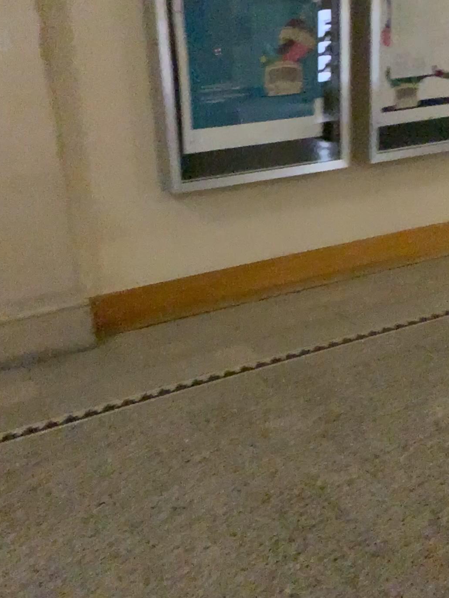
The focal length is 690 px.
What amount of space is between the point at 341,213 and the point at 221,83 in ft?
3.80

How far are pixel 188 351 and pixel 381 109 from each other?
6.06ft

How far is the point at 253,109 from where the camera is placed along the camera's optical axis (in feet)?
11.9

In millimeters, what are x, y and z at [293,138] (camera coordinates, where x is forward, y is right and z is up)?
(3795, 382, 893)

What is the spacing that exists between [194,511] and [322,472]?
0.47m

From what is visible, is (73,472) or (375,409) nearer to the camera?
(73,472)

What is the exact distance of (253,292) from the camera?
4.02 metres

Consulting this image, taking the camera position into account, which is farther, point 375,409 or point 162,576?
point 375,409

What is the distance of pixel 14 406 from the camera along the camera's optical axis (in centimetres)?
302

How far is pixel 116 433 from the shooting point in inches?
110

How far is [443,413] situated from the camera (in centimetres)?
275

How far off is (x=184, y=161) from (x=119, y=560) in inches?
81.8

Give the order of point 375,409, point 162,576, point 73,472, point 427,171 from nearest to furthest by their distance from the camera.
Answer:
point 162,576 < point 73,472 < point 375,409 < point 427,171

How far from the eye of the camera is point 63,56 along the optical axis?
10.4 ft

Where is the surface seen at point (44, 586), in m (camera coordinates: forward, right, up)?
(2.04, -0.51, -0.81)

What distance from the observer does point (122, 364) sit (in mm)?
3351

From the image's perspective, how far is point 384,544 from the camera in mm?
2106

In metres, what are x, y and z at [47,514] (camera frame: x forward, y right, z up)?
(2.34, -0.58, -0.70)

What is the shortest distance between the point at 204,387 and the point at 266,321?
0.76 m

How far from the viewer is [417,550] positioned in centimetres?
207

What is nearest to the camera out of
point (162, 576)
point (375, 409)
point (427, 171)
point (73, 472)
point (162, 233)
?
point (162, 576)

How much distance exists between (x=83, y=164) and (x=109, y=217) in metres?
0.30
